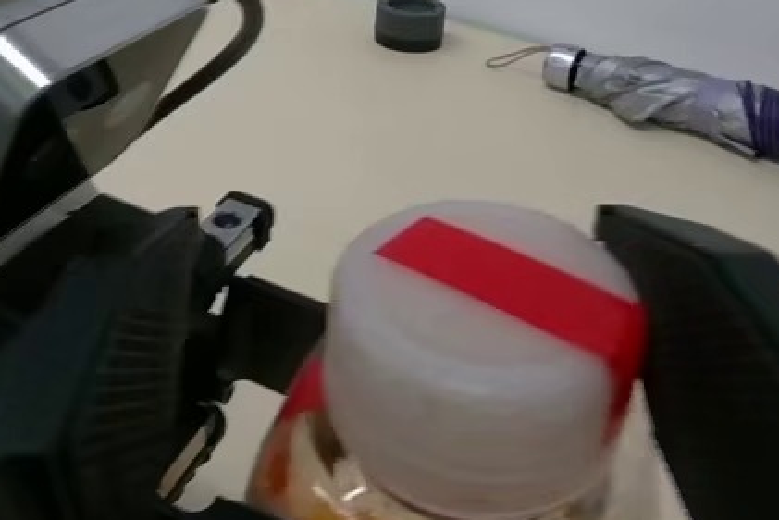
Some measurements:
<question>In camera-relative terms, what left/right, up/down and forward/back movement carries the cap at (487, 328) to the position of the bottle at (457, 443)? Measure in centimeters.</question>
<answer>Left 0.3 centimeters, then down 1.4 centimeters, then forward 0.2 centimeters</answer>
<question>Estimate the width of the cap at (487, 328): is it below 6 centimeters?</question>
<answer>Yes</answer>
